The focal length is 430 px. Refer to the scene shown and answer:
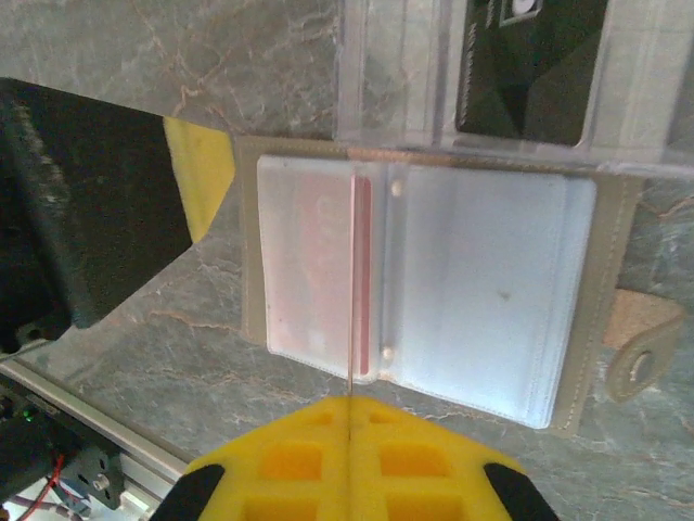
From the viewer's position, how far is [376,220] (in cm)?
17.5

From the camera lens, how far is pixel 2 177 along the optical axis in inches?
3.60

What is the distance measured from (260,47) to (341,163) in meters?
0.061

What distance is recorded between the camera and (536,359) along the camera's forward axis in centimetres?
15.8

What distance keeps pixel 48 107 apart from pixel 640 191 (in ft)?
0.528

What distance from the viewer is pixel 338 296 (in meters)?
0.188

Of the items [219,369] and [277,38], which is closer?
[277,38]

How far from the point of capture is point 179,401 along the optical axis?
29.0cm

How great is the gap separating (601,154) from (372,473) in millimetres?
122

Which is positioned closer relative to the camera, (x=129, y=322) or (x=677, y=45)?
(x=677, y=45)

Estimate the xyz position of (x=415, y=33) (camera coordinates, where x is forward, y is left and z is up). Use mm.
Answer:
(149, -23, 79)

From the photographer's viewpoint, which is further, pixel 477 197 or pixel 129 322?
pixel 129 322

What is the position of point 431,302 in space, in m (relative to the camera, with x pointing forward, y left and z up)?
(0.174, -0.033, -0.019)

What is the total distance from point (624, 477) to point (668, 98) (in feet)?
0.443

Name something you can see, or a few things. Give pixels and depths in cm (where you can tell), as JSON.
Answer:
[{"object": "clear slotted rack", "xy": [390, 76]}, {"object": "dark card", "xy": [531, 65]}, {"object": "red credit card", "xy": [352, 272], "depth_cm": 18.3}, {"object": "card holder", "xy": [488, 294], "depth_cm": 16.1}]

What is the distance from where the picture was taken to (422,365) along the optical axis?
18.4 centimetres

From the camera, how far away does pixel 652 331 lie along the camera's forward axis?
0.140 meters

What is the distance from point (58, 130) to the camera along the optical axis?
0.092 metres
